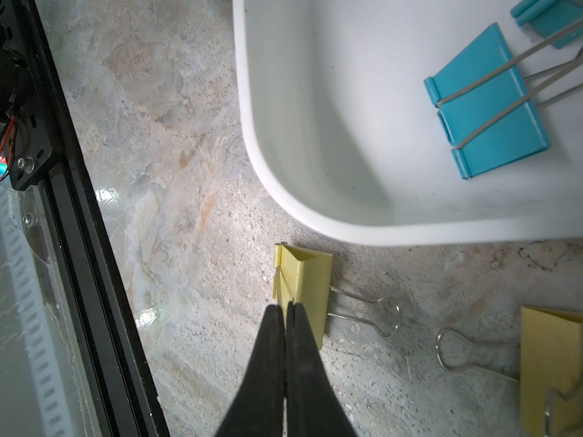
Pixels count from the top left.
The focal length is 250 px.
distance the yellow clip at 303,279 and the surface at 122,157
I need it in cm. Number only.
19.1

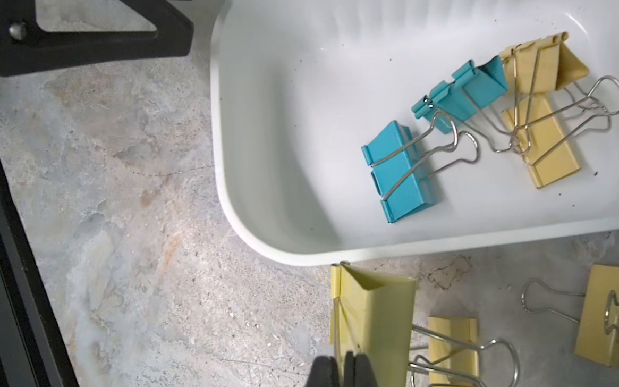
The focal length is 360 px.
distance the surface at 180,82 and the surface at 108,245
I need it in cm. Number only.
12.9

